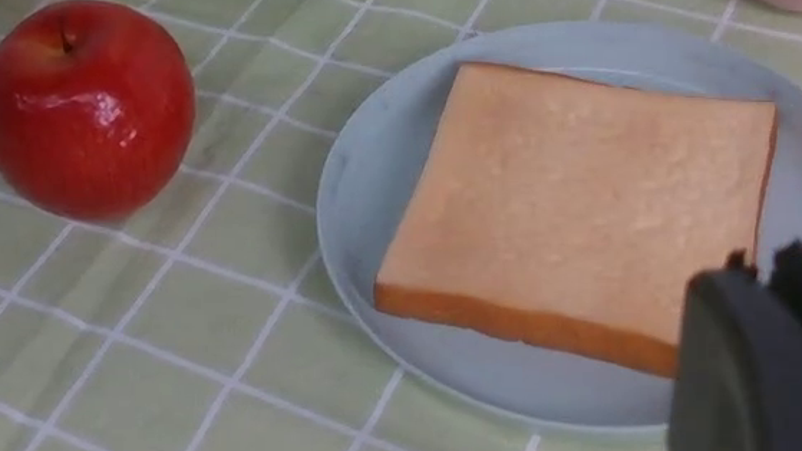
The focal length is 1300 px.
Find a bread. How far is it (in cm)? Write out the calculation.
Pixel: (593, 183)
Edges: (422, 172), (755, 248)
Apparent span = √((755 − 422)² + (248 − 172)²) = 342 px
Actual span ≈ 10.8 cm
Depth = focal length × actual span ÷ apparent span = 1300 × 10.8 ÷ 342 = 41.1 cm
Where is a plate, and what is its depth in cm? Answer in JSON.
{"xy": [561, 391], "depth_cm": 40.3}
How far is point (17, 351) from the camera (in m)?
0.46
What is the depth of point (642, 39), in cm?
50.5
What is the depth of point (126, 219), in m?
0.50
